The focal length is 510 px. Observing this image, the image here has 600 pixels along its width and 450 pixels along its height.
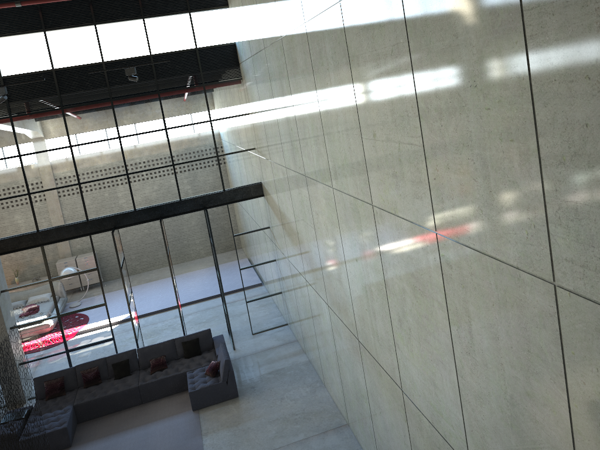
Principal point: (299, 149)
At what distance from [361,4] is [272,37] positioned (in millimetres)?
3954

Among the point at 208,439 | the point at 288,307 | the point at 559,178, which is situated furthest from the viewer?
the point at 288,307

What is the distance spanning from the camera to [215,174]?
12730 millimetres

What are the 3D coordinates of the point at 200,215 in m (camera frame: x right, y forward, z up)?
(-3.97, 20.56, -2.64)

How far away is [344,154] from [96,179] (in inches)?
303

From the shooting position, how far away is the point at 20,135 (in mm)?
11525

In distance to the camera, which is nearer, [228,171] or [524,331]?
[524,331]

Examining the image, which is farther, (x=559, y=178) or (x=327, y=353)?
(x=327, y=353)

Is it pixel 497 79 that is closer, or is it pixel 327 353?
pixel 497 79

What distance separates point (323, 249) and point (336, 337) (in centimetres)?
162

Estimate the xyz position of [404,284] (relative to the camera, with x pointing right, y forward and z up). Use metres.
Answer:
(1.10, 5.41, -1.42)

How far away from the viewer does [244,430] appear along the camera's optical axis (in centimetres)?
947

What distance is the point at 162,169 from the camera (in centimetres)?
1238

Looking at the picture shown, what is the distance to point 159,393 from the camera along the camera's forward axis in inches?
433

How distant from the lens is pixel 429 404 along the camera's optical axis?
5.38 meters

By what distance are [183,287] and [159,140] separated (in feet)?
23.2

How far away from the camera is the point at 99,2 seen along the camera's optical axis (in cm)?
1177

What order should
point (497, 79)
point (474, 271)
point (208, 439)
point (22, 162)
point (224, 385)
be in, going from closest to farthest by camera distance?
1. point (497, 79)
2. point (474, 271)
3. point (208, 439)
4. point (224, 385)
5. point (22, 162)

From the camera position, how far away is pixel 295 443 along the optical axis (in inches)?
350

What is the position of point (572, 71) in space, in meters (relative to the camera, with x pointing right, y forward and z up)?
(1.42, 2.68, 0.41)

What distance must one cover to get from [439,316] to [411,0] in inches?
112

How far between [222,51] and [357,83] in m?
7.63

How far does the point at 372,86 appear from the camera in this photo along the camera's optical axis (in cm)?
518
